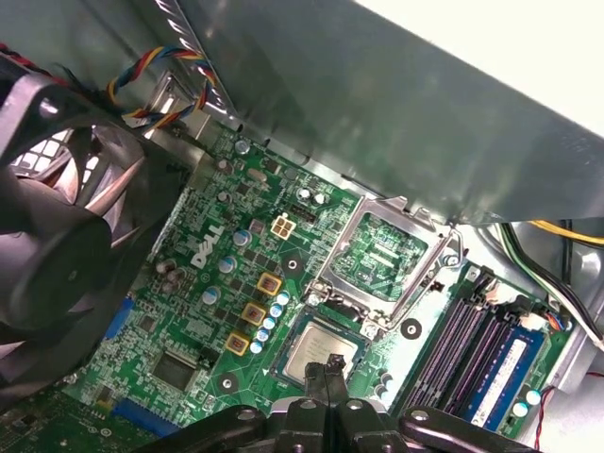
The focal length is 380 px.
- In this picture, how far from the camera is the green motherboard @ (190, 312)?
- 207 millimetres
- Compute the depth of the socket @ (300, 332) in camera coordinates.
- 202 millimetres
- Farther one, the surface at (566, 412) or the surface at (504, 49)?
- the surface at (566, 412)
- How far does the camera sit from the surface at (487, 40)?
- 66 millimetres
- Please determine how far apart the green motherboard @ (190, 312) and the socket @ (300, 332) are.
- 62 millimetres
